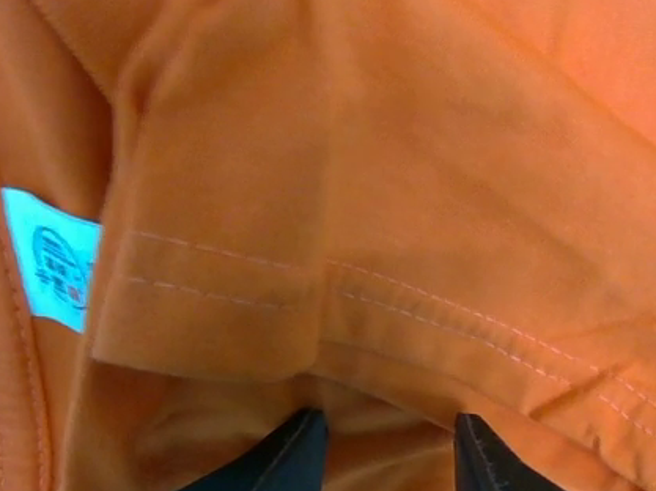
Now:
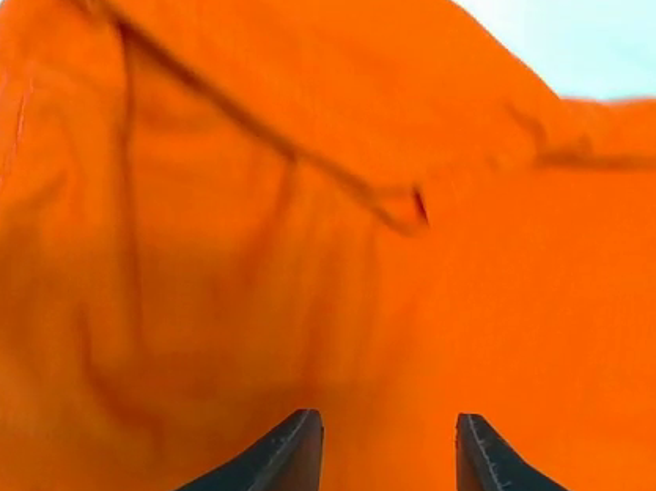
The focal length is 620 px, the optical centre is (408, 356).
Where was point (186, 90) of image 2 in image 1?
out of view
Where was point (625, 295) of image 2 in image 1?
out of view
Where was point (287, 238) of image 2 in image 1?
out of view
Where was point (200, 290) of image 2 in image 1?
out of view
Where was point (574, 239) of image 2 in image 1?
out of view
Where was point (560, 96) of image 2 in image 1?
out of view
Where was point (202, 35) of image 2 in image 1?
out of view
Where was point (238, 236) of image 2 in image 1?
out of view
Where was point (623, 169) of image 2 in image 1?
out of view
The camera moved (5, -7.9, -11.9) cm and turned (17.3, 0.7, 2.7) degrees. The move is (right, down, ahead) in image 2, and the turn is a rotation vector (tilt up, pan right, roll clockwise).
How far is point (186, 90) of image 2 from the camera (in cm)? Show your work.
In image 1: out of view, so can't triangulate
Depth ≈ 18.5 cm
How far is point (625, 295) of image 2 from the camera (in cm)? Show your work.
In image 1: out of view, so can't triangulate
Depth ≈ 26.0 cm
